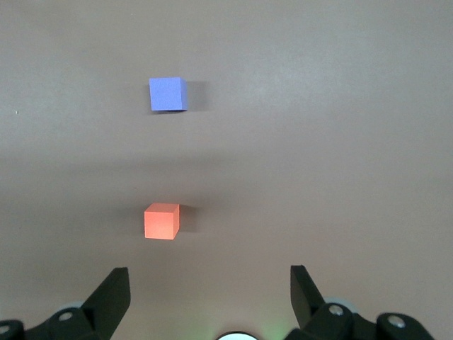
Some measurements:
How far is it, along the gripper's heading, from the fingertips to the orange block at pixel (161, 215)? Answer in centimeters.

~40.4 centimeters

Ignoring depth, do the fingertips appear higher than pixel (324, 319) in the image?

yes

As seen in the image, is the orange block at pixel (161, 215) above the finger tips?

yes

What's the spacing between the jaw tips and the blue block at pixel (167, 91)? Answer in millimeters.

~427 millimeters

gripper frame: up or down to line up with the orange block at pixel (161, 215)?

down

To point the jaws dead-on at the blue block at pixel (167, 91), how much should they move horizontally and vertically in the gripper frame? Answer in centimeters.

left by 10.1 centimeters / up by 16.8 centimeters

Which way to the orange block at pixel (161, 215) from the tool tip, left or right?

left

